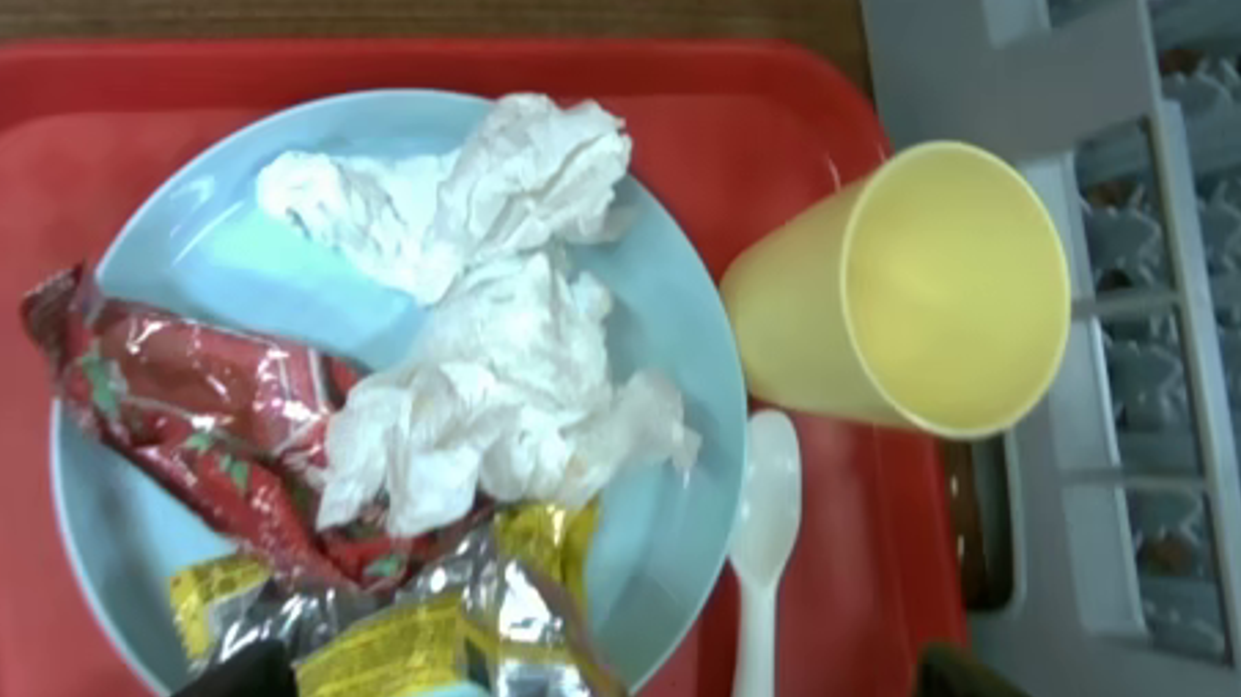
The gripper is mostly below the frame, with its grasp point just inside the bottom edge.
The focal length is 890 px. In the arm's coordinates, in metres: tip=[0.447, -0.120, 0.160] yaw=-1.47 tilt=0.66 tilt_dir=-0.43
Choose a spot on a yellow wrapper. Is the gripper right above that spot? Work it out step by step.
Yellow wrapper: at (418, 640)
Spot straight below the gripper: (410, 556)
Gap right in the picture ≈ 0.005 m
Gap up in the picture ≈ -0.023 m
Picture right, in the arm's axes = (cos(yaw), sin(yaw)) = (cos(-1.47), sin(-1.47)) = (0.101, -0.995)
Picture up, in the arm's axes = (-sin(yaw), cos(yaw)) = (0.995, 0.101)
Move = gap right × picture right + gap up × picture up = 0.005 × (0.101, -0.995) + (-0.023) × (0.995, 0.101) = (-0.022, -0.007) m
New position = tip + move = (0.447, -0.120) + (-0.022, -0.007) = (0.425, -0.127) m
Distance to move = √((-0.022)² + (-0.007)²) = 0.023 m
Lined up (within 0.02 m)? 0.023 ≥ 0.02, so no
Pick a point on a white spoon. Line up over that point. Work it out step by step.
White spoon: at (759, 616)
Spot straight below the gripper: (410, 556)
Gap right in the picture ≈ 0.113 m
Gap up in the picture ≈ -0.025 m
Picture right, in the arm's axes = (cos(yaw), sin(yaw)) = (cos(-1.47), sin(-1.47)) = (0.101, -0.995)
Picture up, in the arm's axes = (-sin(yaw), cos(yaw)) = (0.995, 0.101)
Move = gap right × picture right + gap up × picture up = 0.113 × (0.101, -0.995) + (-0.025) × (0.995, 0.101) = (-0.013, -0.115) m
New position = tip + move = (0.447, -0.120) + (-0.013, -0.115) = (0.434, -0.235) m
Distance to move = √((-0.013)² + (-0.115)²) = 0.116 m
Lined up before moving (within 0.02 m)? 0.116 ≥ 0.02, so no
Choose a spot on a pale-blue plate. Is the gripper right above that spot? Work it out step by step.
Pale-blue plate: at (212, 231)
Spot straight below the gripper: (410, 556)
Gap right in the picture ≈ -0.049 m
Gap up in the picture ≈ 0.080 m
Picture right, in the arm's axes = (cos(yaw), sin(yaw)) = (cos(-1.47), sin(-1.47)) = (0.101, -0.995)
Picture up, in the arm's axes = (-sin(yaw), cos(yaw)) = (0.995, 0.101)
Move = gap right × picture right + gap up × picture up = -0.049 × (0.101, -0.995) + 0.080 × (0.995, 0.101) = (0.075, 0.057) m
New position = tip + move = (0.447, -0.120) + (0.075, 0.057) = (0.522, -0.063) m
Distance to move = √(0.075² + 0.057²) = 0.094 m
Lined up (within 0.02 m)? 0.094 ≥ 0.02, so no
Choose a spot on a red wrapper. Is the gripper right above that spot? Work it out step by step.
Red wrapper: at (199, 410)
Spot straight below the gripper: (410, 556)
Gap right in the picture ≈ -0.049 m
Gap up in the picture ≈ 0.034 m
Picture right, in the arm's axes = (cos(yaw), sin(yaw)) = (cos(-1.47), sin(-1.47)) = (0.101, -0.995)
Picture up, in the arm's axes = (-sin(yaw), cos(yaw)) = (0.995, 0.101)
Move = gap right × picture right + gap up × picture up = -0.049 × (0.101, -0.995) + 0.034 × (0.995, 0.101) = (0.029, 0.052) m
New position = tip + move = (0.447, -0.120) + (0.029, 0.052) = (0.476, -0.068) m
Distance to move = √(0.029² + 0.052²) = 0.060 m
Lined up (within 0.02 m)? 0.060 ≥ 0.02, so no
